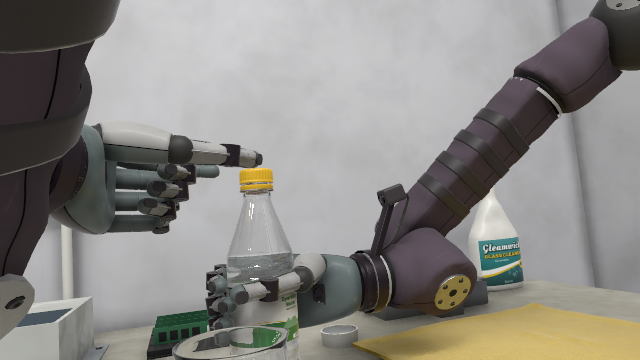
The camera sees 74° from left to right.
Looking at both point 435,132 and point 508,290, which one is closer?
point 508,290

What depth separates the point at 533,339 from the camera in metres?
0.505

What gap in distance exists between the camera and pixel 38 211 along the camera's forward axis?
0.123m

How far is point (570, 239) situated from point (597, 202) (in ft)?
0.383

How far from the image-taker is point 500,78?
1092mm

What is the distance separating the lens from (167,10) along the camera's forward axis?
84.5 cm

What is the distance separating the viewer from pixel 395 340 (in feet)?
1.789

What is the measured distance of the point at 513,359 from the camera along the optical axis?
44.5 centimetres

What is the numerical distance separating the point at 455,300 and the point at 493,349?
0.081 metres

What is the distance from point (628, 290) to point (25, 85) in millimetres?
1276

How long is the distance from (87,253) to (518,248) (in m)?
0.813

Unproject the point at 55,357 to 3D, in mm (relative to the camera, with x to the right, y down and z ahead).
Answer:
(-295, 198, 472)

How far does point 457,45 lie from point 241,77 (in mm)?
553

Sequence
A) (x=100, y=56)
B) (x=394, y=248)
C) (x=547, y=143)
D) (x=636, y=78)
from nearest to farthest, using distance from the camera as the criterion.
1. (x=394, y=248)
2. (x=100, y=56)
3. (x=636, y=78)
4. (x=547, y=143)

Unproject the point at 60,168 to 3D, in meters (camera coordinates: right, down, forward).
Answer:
(-0.135, -0.006, 0.221)

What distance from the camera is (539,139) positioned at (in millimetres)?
1110

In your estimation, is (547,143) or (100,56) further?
(547,143)

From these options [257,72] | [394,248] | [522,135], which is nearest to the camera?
[394,248]

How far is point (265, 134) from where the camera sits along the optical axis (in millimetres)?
880

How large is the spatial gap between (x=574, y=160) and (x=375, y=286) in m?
0.969

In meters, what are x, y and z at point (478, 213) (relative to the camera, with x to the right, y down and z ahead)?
(0.319, 0.067, 0.852)

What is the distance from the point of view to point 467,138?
0.499 meters

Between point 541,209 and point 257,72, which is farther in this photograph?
point 541,209
